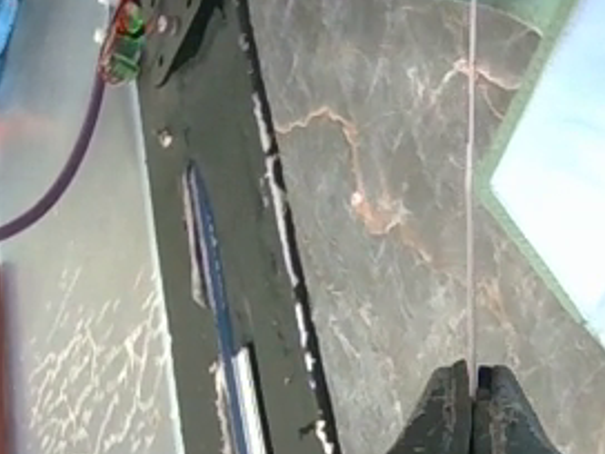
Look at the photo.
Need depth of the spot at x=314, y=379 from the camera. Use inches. approx. 13.2 inches
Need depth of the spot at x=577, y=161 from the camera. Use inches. approx. 8.2 inches
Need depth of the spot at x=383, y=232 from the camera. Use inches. approx. 12.0 inches
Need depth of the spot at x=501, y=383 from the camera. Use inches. approx. 5.1 inches
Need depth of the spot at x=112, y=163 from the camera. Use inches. approx. 22.7 inches
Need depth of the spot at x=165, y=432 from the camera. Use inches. approx. 17.8 inches
